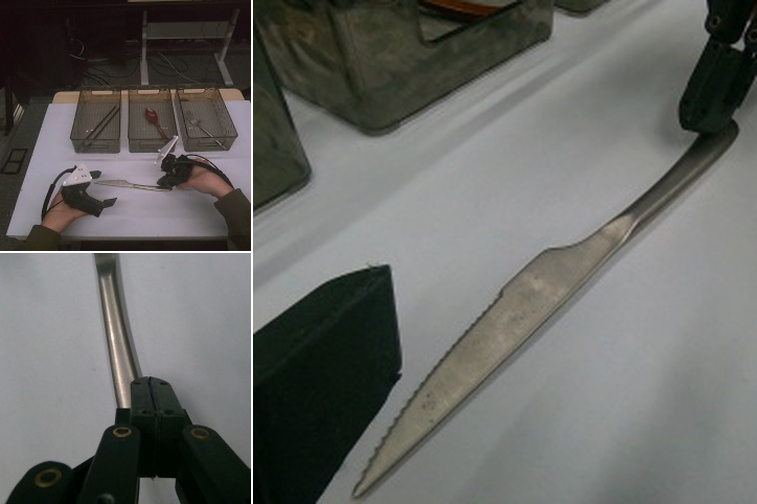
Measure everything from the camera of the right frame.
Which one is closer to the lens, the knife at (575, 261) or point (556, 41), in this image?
the knife at (575, 261)
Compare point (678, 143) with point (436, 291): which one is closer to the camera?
point (436, 291)
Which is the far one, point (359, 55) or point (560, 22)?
point (560, 22)
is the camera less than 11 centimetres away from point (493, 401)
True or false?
false
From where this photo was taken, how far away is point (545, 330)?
about 15.6 centimetres
